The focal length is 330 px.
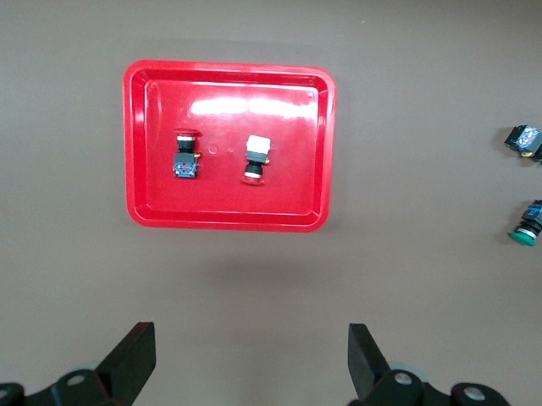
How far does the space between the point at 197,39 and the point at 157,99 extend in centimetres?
11.6

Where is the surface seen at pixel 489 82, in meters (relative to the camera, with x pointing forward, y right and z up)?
(0.540, 0.358, 0.207)

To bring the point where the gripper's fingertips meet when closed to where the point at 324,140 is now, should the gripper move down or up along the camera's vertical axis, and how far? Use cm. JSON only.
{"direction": "up", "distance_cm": 16.9}

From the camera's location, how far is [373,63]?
1.747 ft

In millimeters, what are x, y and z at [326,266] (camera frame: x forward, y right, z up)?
(588, 95, -106)

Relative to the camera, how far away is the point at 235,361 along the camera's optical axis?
616mm

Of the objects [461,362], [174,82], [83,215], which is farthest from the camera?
[461,362]

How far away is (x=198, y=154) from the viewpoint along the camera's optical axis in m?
0.535

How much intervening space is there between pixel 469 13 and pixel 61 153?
0.707 m

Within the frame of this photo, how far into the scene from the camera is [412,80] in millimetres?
538

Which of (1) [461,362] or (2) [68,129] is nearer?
(2) [68,129]

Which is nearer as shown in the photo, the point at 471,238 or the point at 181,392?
the point at 471,238

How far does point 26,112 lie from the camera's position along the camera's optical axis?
21.07 inches

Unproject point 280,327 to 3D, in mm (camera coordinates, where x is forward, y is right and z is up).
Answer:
(606, 13, -224)

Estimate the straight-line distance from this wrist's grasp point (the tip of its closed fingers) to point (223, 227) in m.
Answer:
0.391

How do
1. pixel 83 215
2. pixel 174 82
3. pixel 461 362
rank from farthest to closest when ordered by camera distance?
1. pixel 461 362
2. pixel 83 215
3. pixel 174 82

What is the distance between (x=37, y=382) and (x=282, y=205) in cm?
57.4

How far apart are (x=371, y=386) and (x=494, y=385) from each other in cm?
71.3

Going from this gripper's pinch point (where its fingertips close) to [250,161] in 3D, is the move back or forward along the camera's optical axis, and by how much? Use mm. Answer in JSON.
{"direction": "forward", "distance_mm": 366}

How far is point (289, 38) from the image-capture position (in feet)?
1.720

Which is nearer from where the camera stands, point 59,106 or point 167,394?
point 59,106

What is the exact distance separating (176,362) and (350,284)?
35.6 cm

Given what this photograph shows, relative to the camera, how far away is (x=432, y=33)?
52.6 cm

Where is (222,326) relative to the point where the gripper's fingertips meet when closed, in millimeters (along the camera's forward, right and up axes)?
(439, -84, -158)

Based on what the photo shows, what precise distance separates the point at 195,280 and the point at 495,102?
23.61 inches

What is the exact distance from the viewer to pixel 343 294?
0.597 meters

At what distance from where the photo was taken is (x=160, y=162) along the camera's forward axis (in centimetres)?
55.3
